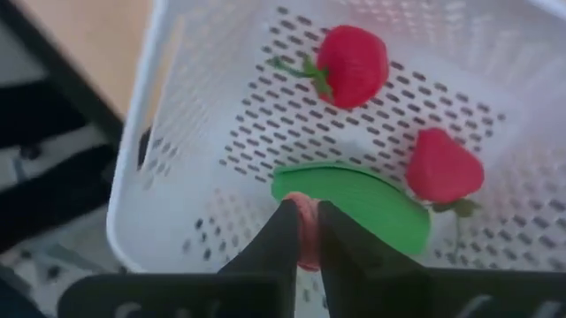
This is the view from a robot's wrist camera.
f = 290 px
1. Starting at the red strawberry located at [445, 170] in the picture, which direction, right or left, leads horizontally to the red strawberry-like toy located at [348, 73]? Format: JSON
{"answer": "left"}
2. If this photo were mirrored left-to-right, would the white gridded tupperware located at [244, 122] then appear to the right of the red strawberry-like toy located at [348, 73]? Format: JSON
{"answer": "yes"}
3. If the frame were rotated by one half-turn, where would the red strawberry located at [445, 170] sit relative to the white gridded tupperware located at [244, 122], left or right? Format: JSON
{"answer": "left"}
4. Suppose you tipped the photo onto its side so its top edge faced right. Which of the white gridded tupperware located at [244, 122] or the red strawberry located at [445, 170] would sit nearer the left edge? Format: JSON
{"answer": "the red strawberry"}
